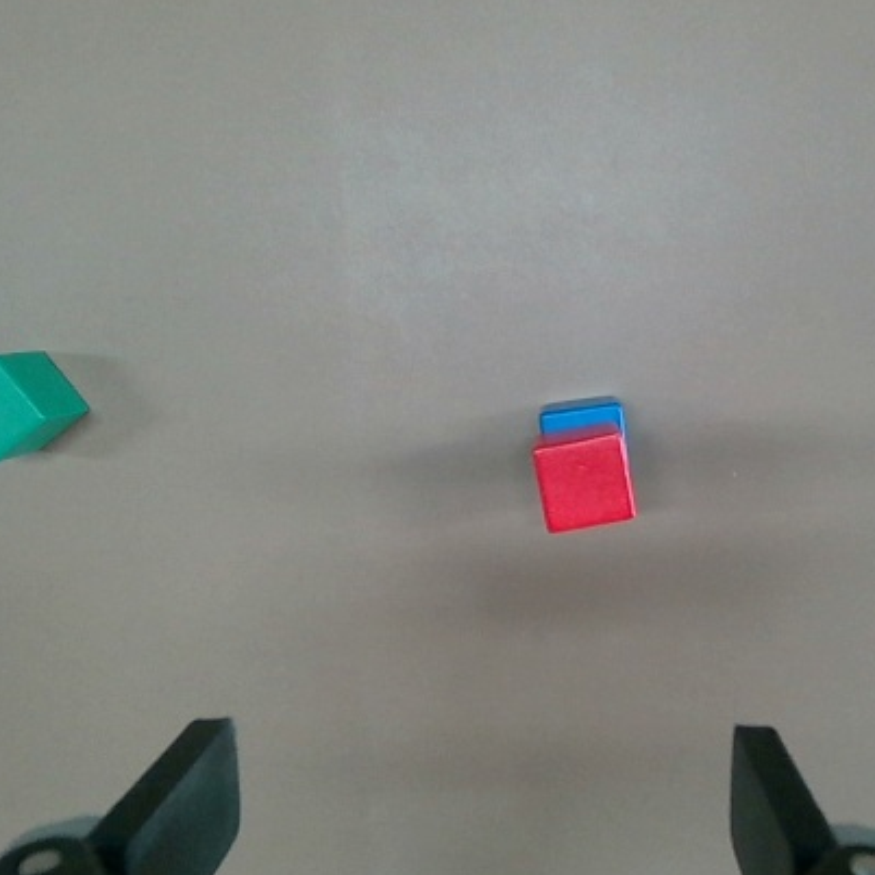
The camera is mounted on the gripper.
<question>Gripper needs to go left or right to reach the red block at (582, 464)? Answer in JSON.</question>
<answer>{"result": "right"}</answer>
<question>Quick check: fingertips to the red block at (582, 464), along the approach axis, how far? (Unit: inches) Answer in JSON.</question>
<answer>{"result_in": 11.7}</answer>
